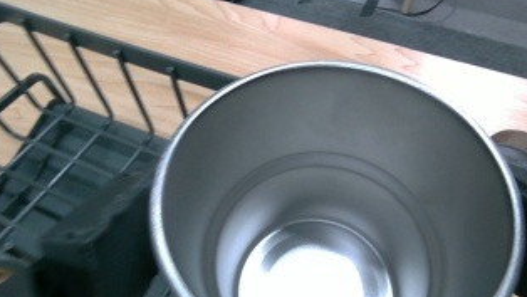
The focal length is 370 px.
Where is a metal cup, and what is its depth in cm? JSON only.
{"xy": [338, 207], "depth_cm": 12.5}
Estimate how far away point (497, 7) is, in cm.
149.2
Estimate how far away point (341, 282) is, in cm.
12.2
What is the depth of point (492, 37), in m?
1.38
